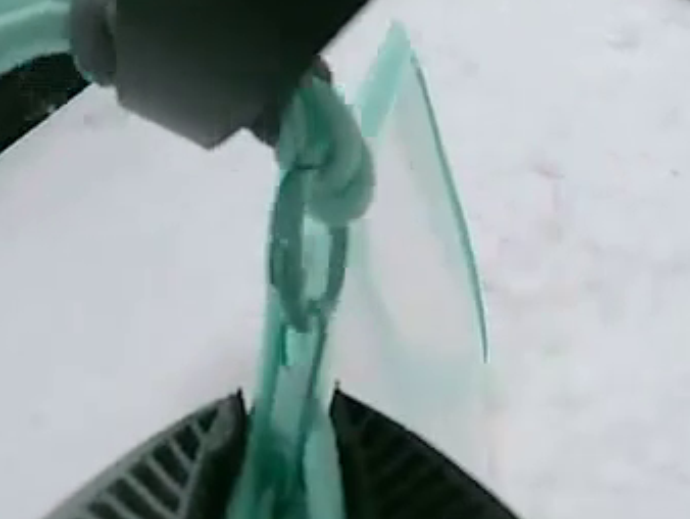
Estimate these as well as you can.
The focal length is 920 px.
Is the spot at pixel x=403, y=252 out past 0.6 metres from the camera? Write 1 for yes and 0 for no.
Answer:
0
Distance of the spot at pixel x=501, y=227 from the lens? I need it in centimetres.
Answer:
32.6 centimetres.
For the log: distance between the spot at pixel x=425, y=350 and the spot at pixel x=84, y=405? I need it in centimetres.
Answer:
14.5 centimetres.
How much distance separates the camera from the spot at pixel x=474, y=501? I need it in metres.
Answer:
0.111 metres.
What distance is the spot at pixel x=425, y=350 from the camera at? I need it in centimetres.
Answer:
31.0 centimetres.
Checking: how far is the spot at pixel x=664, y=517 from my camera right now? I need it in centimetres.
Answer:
24.6 centimetres.
